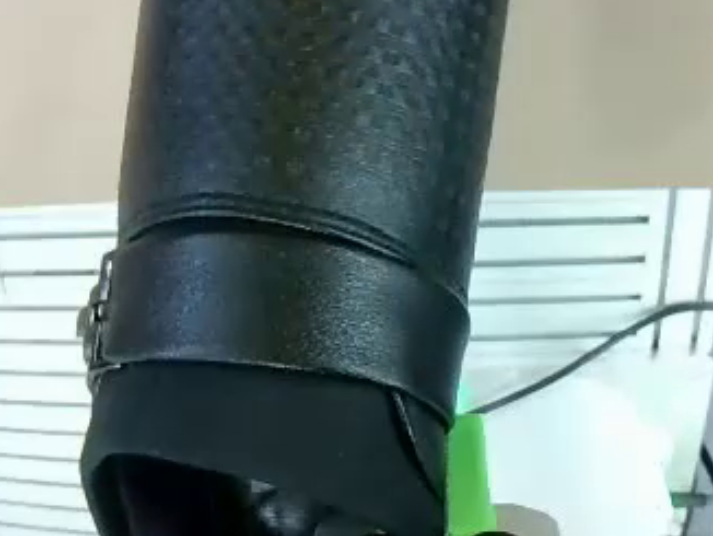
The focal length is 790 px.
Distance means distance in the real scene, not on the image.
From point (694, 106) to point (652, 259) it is 8.0 inches.
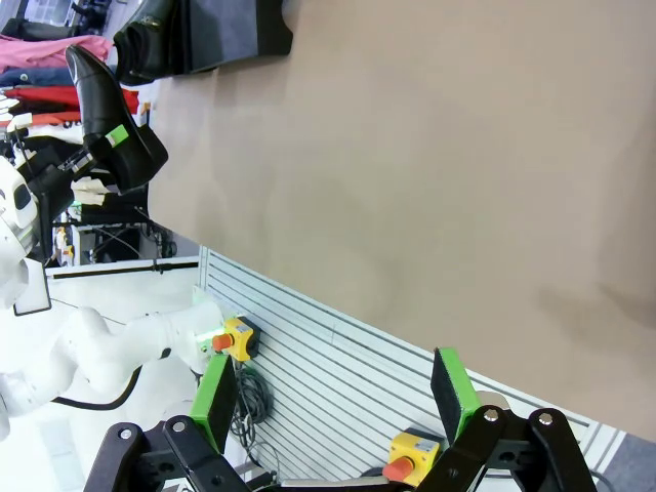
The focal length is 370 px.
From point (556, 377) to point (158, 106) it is 40.5 inches.
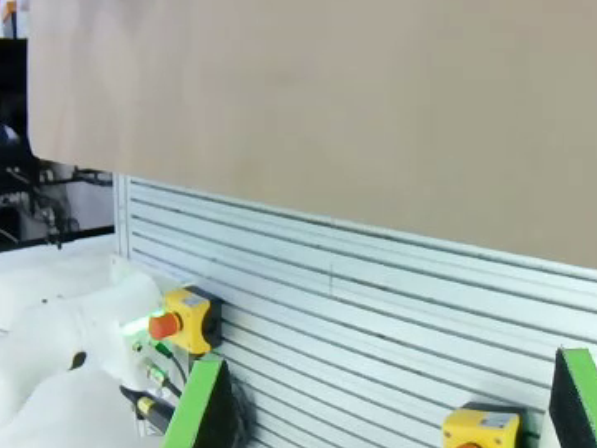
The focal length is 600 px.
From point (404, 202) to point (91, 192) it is 109.3 inches.
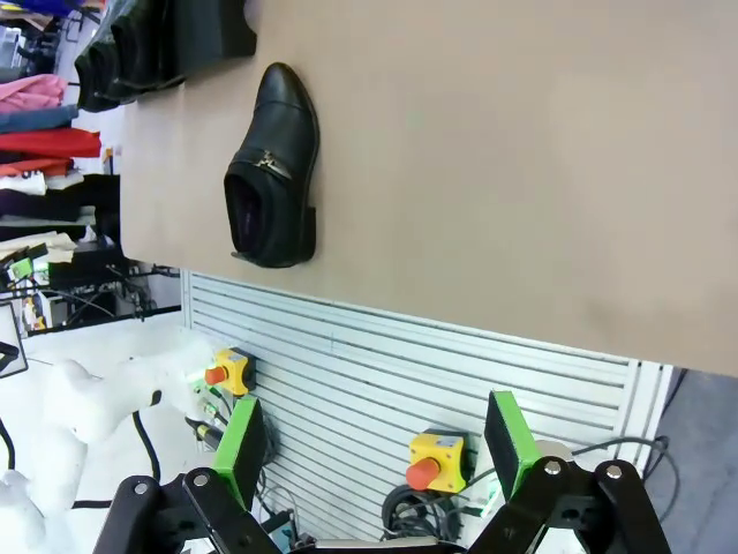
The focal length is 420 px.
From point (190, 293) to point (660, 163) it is 39.8 inches.
